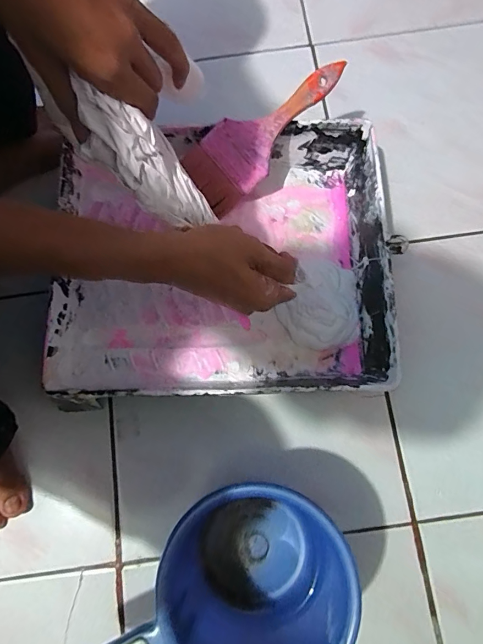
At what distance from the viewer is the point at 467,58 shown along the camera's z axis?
53.0cm

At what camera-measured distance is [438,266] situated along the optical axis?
458mm

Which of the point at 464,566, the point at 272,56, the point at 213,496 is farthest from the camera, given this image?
the point at 272,56

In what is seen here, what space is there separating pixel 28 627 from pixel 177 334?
0.326 metres

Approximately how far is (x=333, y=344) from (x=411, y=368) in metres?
0.089

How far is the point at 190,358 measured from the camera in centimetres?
41.5

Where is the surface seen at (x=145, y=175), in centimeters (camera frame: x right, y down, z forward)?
(-7.4, -11.2, 30.3)

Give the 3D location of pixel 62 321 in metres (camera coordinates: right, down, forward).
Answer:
(-0.184, -0.001, 0.405)

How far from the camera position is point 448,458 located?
0.412 metres

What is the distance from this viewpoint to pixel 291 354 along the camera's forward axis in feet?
1.433

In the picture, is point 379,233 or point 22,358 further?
point 22,358

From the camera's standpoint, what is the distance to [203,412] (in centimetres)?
43.6

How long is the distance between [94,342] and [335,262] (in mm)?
284

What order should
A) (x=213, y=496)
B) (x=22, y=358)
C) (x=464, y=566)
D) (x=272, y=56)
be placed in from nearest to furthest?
(x=213, y=496) < (x=464, y=566) < (x=22, y=358) < (x=272, y=56)

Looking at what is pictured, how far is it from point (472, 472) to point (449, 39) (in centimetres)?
55.7

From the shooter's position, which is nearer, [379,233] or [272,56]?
[379,233]

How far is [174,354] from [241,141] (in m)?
0.239

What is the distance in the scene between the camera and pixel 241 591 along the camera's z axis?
0.374 m

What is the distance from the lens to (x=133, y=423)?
43.4cm

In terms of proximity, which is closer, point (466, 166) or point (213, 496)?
point (213, 496)

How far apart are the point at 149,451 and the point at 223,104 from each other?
451 millimetres

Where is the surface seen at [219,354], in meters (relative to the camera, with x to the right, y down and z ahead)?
(-0.023, 0.034, 0.417)

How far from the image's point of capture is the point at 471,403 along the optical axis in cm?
42.2
